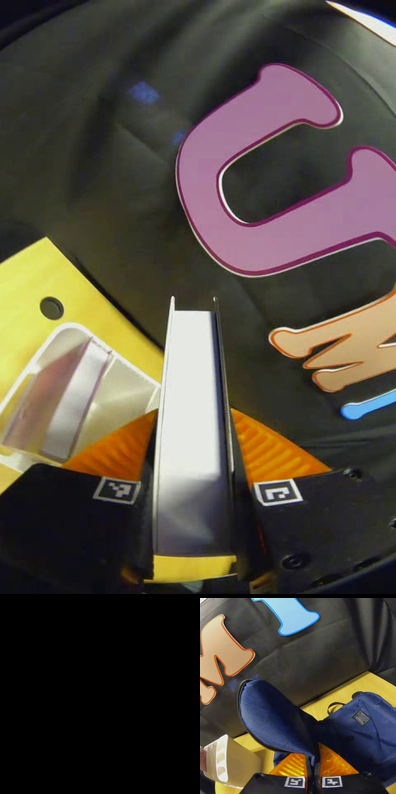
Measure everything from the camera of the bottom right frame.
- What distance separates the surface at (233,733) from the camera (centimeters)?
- 60.2cm
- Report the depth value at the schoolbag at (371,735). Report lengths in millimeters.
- 208mm
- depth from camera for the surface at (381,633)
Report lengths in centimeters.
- 31.6cm
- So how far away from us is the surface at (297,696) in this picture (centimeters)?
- 47.1cm
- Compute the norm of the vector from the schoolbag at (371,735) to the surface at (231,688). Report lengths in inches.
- 19.7in
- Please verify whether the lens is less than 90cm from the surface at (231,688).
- Yes
